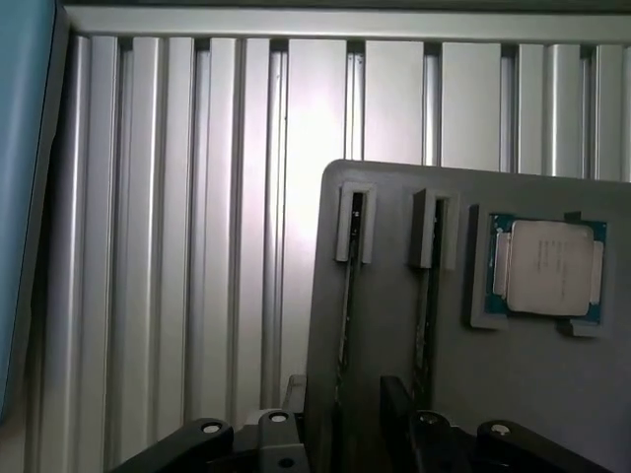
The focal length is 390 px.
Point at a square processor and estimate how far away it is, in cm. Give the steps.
Pixel: (544, 261)
Edges: (489, 263), (601, 272)
Size in pixels = sqrt((601 - 489)^2 + (272 - 263)^2) = 112 px
Actual size: about 5.2 cm
Depth = focal length * actual size / size in pixels = 390 * 5.2 / 112 = 18.1 cm
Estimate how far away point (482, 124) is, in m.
0.20
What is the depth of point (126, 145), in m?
0.20
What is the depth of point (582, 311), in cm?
17.5
